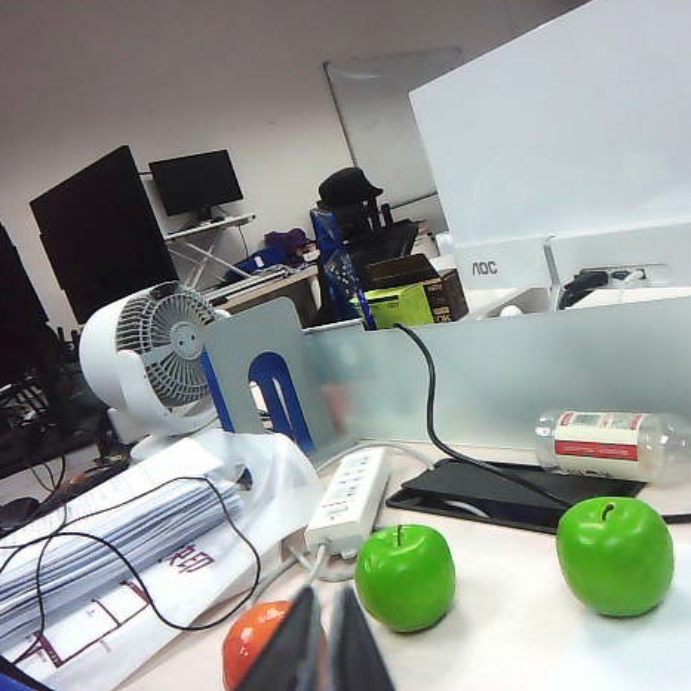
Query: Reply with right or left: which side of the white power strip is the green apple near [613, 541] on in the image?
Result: right
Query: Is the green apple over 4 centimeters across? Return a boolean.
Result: true
